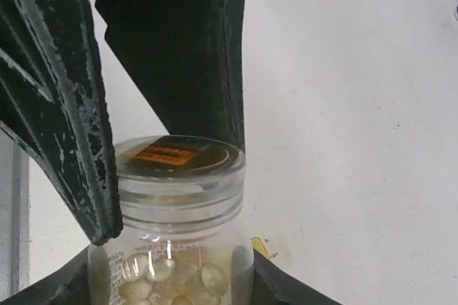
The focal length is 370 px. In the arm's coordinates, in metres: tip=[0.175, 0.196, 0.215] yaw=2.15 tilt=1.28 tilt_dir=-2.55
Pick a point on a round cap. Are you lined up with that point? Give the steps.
Round cap: pixel (176, 155)
Where the gripper would land if it went straight down: (171, 250)
Gap right in the image ≈ 0.002 m
Gap up in the image ≈ 0.009 m
Image right, in the arm's axes = (cos(yaw), sin(yaw)) = (cos(2.15), sin(2.15)) = (-0.547, 0.837)
Image up, in the arm's axes = (-sin(yaw), cos(yaw)) = (-0.837, -0.547)
Move = gap right × image right + gap up × image up = 0.002 × (-0.547, 0.837) + 0.009 × (-0.837, -0.547) = (-0.009, -0.003) m
Goal = tip + move = (0.175, 0.196) + (-0.009, -0.003) = (0.166, 0.193) m
Distance to move = √((-0.009)² + (-0.003)²) = 0.009 m
Lined up (within 0.02 m)? 0.009 < 0.02, so yes
